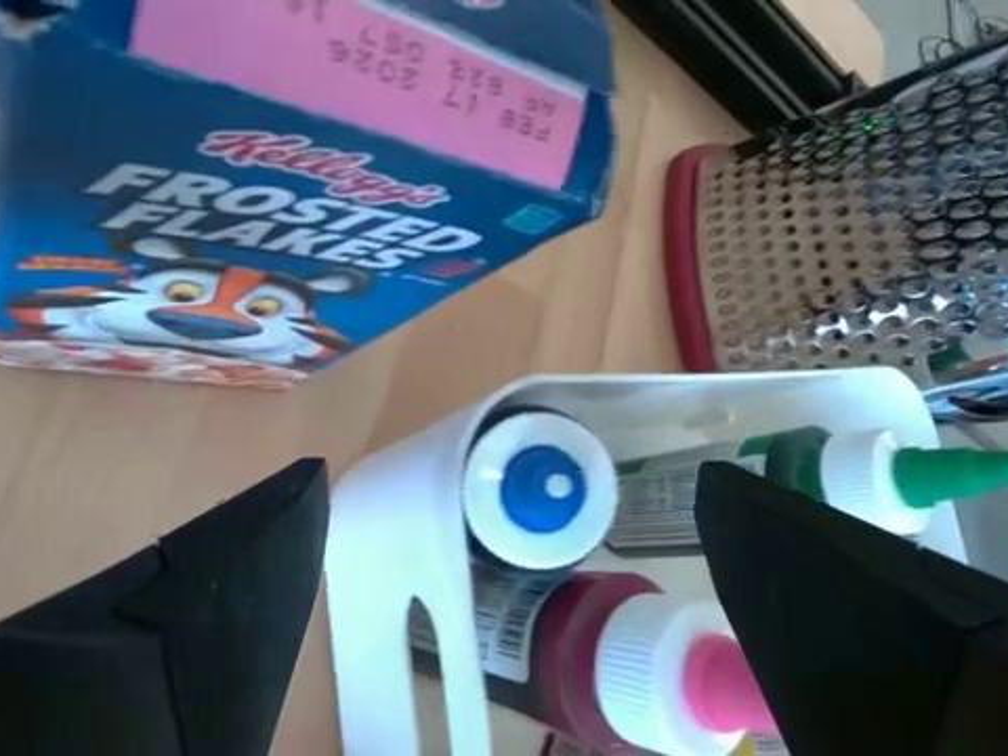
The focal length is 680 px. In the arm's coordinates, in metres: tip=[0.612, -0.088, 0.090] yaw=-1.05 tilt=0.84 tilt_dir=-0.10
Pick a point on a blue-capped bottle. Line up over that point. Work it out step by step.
Blue-capped bottle: at (547, 488)
Going straight down, the gripper lands at: (442, 503)
Error right in the picture ≈ 0.018 m
Error up in the picture ≈ 0.003 m
Picture right, in the arm's axes = (cos(yaw), sin(yaw)) = (cos(-1.05), sin(-1.05)) = (0.498, -0.867)
Picture up, in the arm's axes = (-sin(yaw), cos(yaw)) = (0.867, 0.498)
Move = error right · picture right + error up · picture up = 0.018 · (0.498, -0.867) + 0.003 · (0.867, 0.498) = (0.012, -0.014) m
New position = tip + move = (0.612, -0.088) + (0.012, -0.014) = (0.624, -0.102) m
Distance to move = √(0.012² + (-0.014)²) = 0.018 m
Already lined up (within 0.02 m)? 0.018 < 0.02, so yes
